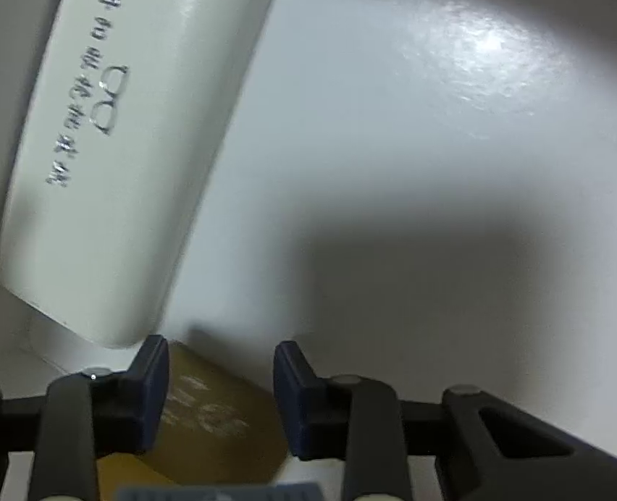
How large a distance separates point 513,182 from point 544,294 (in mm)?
37

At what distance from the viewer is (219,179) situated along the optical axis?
181mm

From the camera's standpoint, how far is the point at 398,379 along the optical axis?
0.592 feet

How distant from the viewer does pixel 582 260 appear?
0.517ft

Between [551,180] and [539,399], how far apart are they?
0.07 meters

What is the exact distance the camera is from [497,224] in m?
0.16

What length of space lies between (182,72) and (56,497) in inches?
4.99

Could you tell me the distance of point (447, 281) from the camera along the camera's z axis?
17.0 centimetres

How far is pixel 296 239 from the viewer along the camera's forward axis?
0.18 metres

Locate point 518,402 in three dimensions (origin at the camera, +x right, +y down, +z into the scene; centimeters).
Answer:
(7.3, 5.2, 17.2)

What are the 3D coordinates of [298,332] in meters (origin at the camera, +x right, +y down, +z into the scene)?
(-0.003, 0.028, 0.186)

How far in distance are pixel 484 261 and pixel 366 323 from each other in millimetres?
44

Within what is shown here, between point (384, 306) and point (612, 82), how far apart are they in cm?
10.3

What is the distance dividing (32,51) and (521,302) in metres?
0.18

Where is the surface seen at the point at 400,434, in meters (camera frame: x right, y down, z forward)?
(0.015, 0.029, 0.082)

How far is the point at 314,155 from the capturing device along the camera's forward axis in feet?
0.56

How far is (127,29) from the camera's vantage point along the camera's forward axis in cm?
14.8

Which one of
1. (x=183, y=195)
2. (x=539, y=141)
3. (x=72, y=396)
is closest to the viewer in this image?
(x=72, y=396)

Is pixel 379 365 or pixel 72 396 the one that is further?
pixel 379 365

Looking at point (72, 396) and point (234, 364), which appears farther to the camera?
point (234, 364)

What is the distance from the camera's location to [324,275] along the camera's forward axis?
180mm

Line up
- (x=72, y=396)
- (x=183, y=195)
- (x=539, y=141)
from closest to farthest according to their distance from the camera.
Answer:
(x=72, y=396) → (x=539, y=141) → (x=183, y=195)
